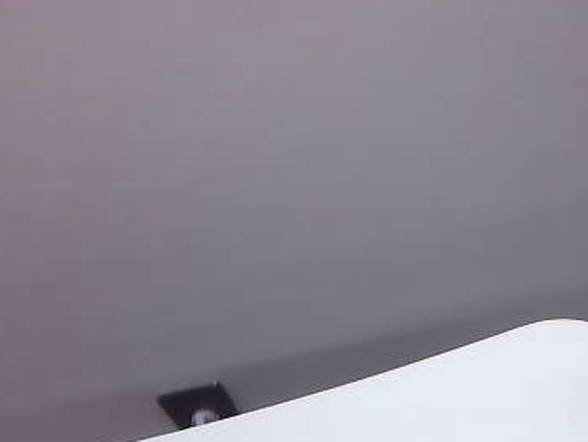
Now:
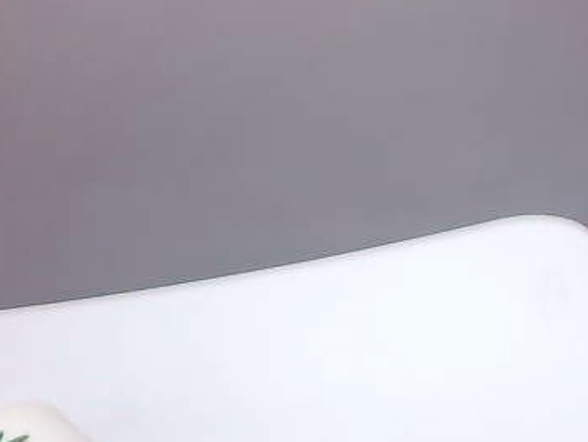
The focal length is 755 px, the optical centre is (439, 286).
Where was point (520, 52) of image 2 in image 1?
[528, 125]
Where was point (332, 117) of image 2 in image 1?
[351, 202]
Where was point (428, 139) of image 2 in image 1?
[446, 213]
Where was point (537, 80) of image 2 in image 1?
[547, 150]
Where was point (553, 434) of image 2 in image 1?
out of view
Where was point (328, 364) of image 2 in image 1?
out of view
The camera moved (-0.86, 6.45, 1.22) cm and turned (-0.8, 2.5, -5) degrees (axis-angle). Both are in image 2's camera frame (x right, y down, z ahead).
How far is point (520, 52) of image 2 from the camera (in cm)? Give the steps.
In image 1: (528, 125)
Lens distortion: small
Corrected for the turn = (528, 125) rotated by (0.8, -2.5, 5) degrees = (509, 122)
Shift in y = 122 - 52 = 70 px
Pixels from centre = 122 - 286 = -164 px
Depth = (focal length × move down - pixels from centre × move ahead) / shift = (755 × 6.45 - (-164) × 1.22) / 70 = (4869.75 - (-200.08)) / 70 = 5069.83 / 70 = 72.4 cm
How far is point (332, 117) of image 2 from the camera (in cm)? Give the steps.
In image 1: (351, 202)
Lens distortion: small
Corrected for the turn = (351, 202) rotated by (0.8, -2.5, 5) degrees = (325, 182)
Shift in y = 182 - 117 = 65 px
Pixels from centre = 182 - 286 = -104 px
Depth = (focal length × move down - pixels from centre × move ahead) / shift = (755 × 6.45 - (-104) × 1.22) / 65 = (4869.75 - (-126.88)) / 65 = 4996.63 / 65 = 76.9 cm
